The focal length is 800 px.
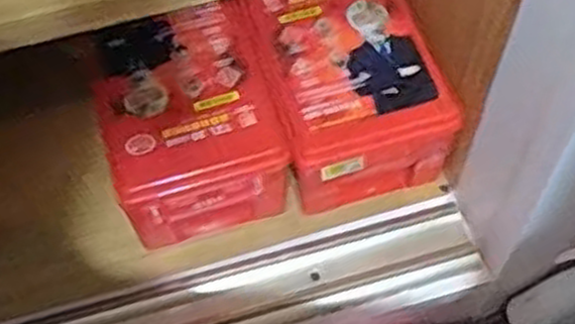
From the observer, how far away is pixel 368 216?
2.254 feet

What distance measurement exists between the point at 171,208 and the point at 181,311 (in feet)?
0.28

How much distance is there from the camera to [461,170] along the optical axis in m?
0.68

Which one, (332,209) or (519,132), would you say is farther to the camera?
(332,209)

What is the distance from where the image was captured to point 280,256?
2.189ft

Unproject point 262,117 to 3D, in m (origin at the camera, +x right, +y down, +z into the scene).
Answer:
(-0.019, -0.034, 0.616)

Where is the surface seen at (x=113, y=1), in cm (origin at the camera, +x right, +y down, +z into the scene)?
(-9.0, -8.3, 41.2)

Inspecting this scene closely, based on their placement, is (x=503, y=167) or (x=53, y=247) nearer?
(x=503, y=167)

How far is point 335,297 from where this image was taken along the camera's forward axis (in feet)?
2.12

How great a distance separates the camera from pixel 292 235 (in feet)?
2.25

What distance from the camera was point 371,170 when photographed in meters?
0.67

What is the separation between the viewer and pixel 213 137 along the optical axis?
2.015 ft

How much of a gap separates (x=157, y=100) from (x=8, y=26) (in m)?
0.23

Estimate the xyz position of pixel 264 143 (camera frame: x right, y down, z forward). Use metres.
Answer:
(-0.017, -0.014, 0.603)

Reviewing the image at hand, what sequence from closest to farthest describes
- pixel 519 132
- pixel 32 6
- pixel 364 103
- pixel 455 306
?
pixel 32 6 → pixel 519 132 → pixel 364 103 → pixel 455 306

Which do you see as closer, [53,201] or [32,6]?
[32,6]

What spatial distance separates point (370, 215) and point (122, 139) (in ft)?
0.72

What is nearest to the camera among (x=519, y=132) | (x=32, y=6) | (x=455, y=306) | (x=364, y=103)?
(x=32, y=6)

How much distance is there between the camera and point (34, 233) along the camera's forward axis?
67.3 cm

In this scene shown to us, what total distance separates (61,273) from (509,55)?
403 millimetres

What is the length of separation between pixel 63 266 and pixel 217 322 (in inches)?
5.66

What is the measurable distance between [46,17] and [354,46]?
0.30m

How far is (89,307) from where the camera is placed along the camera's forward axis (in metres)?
0.65
